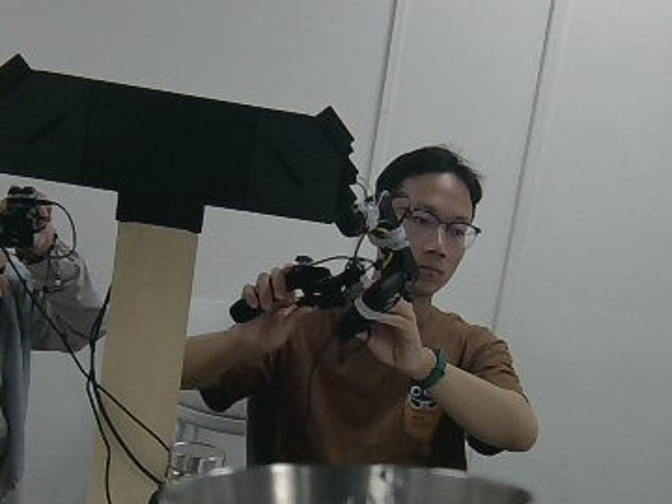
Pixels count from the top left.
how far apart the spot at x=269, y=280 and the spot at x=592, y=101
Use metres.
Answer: ~1.58 m
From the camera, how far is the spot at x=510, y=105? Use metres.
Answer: That's 2.45 m.
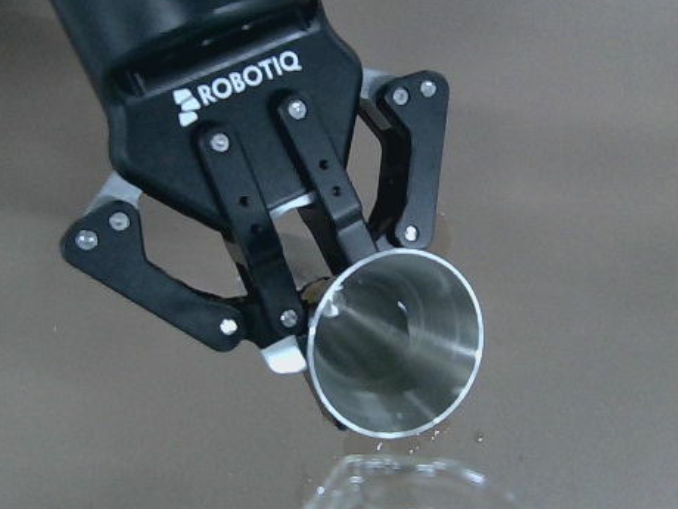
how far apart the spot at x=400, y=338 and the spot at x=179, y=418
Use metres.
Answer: ~0.18 m
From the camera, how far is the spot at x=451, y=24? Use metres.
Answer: That's 0.41 m.
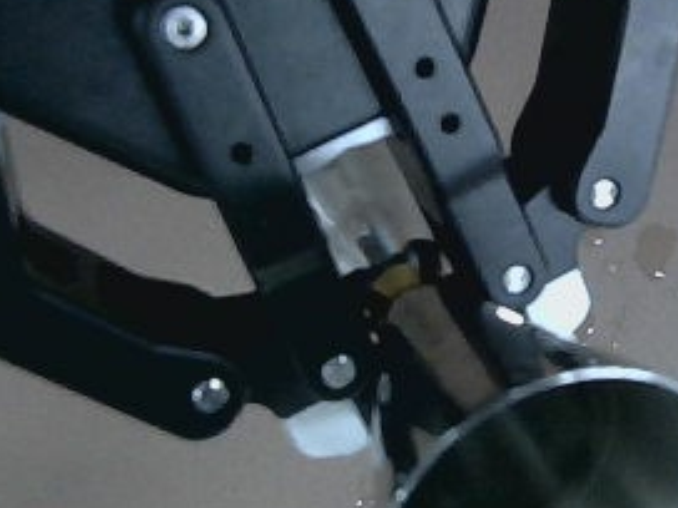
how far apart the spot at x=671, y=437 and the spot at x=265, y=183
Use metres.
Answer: ~0.06 m
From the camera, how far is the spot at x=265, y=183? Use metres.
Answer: That's 0.16 m.
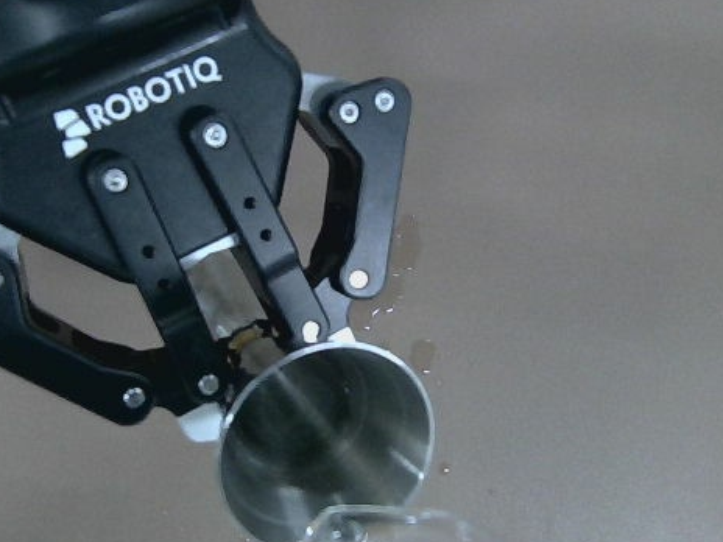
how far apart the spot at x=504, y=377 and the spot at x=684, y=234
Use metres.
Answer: ~0.13 m
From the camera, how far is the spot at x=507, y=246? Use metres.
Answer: That's 0.37 m.
